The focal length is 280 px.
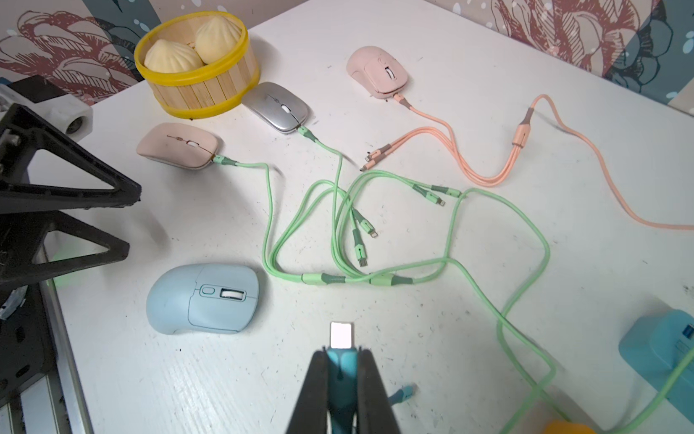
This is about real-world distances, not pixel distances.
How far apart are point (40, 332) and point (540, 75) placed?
0.671m

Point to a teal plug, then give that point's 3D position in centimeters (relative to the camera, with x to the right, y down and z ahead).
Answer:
(341, 333), at (-0.2, 3.5, 9.3)

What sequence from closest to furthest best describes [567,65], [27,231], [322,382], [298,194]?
[322,382], [27,231], [298,194], [567,65]

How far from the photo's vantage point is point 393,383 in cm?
24.3

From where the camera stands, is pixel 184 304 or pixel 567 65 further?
pixel 567 65

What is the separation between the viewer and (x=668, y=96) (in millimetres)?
407

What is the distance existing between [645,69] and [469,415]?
51.6cm

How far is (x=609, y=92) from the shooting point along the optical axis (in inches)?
15.77

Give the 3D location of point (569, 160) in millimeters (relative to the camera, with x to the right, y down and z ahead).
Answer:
(270, -65, 348)

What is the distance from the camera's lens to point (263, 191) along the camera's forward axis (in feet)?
1.121

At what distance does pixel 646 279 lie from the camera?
0.907ft

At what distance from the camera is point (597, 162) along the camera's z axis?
1.129ft

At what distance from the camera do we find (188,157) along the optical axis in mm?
353

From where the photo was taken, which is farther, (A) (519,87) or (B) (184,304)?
(A) (519,87)

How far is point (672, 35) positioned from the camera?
375 mm

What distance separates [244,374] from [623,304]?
34.7cm

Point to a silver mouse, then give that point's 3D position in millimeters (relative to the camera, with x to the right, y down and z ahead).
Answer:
(277,107), at (-97, -142, 384)

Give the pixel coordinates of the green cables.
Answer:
(377, 277)

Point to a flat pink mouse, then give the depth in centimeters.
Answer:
(178,146), 35.4 centimeters

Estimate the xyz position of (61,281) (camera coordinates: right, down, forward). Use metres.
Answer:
(-0.304, 0.063, 0.297)

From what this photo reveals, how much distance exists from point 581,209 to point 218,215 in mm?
408
